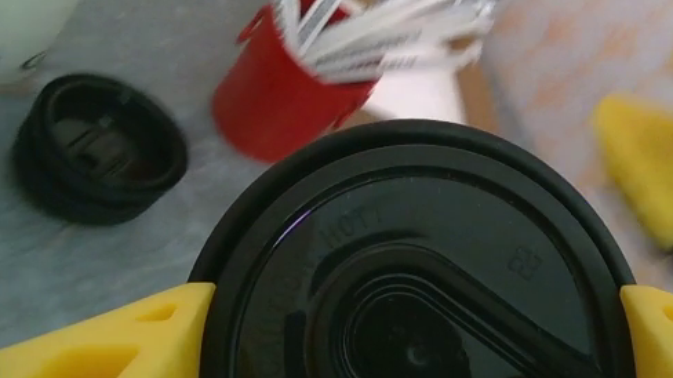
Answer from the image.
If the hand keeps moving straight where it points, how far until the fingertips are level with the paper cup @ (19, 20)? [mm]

224 mm forward.

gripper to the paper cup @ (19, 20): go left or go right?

I'm going with left.

